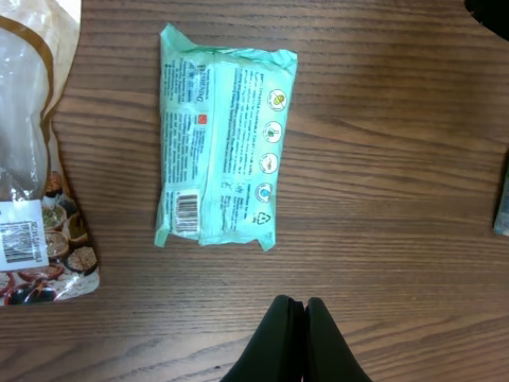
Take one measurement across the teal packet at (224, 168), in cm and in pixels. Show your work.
Real size ≈ 12.2 cm
Opposite edges: (221, 243), (229, 47)
Size in pixels = sqrt((229 - 221)^2 + (243 - 47)^2) = 196 px
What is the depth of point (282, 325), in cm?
7.4
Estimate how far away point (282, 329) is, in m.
0.072
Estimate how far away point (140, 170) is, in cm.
21.6
